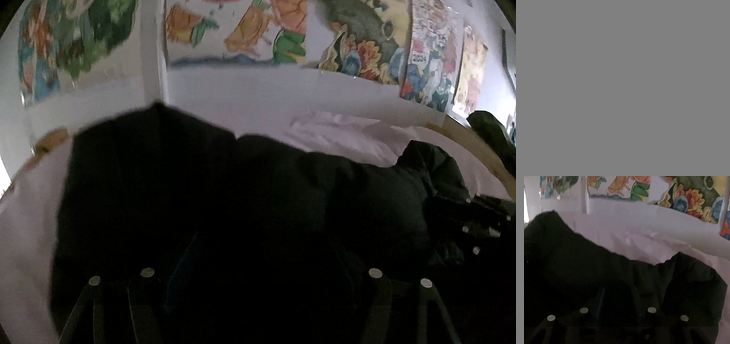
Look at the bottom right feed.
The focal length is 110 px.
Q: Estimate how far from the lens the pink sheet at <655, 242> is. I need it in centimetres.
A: roughly 29.1 centimetres
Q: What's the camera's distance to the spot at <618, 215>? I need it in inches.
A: roughly 15.9 inches
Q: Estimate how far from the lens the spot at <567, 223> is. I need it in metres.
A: roughly 0.294 metres
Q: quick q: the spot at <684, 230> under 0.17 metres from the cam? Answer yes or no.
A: no
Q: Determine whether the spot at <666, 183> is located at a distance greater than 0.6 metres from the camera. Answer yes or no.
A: no
